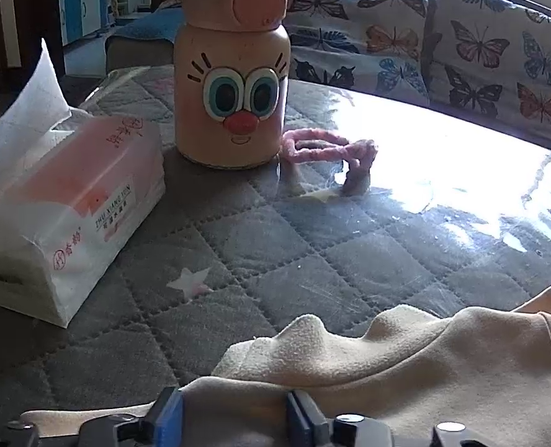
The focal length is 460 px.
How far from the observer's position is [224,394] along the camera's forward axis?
0.15m

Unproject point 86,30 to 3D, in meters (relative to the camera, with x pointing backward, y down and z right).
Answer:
(-3.007, -1.479, -1.350)

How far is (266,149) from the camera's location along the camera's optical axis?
0.33 m

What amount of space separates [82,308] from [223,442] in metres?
0.12

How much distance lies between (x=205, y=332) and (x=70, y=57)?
302.0 cm

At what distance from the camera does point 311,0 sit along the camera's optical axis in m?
1.55

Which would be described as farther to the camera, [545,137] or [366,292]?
[545,137]

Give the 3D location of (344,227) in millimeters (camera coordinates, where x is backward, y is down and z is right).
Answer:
(-294, 2, 44)

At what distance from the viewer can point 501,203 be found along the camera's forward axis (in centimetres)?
35.4

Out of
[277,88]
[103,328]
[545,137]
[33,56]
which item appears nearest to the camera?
[103,328]

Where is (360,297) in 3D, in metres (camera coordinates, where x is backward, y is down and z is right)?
(-0.245, 0.040, 0.047)

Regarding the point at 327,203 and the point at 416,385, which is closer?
the point at 416,385

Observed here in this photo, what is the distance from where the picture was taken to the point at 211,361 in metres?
0.20

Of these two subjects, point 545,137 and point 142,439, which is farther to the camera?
point 545,137

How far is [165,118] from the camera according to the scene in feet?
1.33

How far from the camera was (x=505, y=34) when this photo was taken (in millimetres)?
1455

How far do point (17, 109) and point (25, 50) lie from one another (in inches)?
97.30

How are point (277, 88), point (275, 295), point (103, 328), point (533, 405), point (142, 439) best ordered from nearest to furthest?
point (142, 439) < point (533, 405) < point (103, 328) < point (275, 295) < point (277, 88)

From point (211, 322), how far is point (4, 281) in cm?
10.4

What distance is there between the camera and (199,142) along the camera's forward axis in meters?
0.32

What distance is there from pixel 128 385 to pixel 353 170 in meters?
0.24

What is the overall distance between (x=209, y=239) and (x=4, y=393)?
0.476 feet

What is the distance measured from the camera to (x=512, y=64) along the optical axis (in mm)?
1479
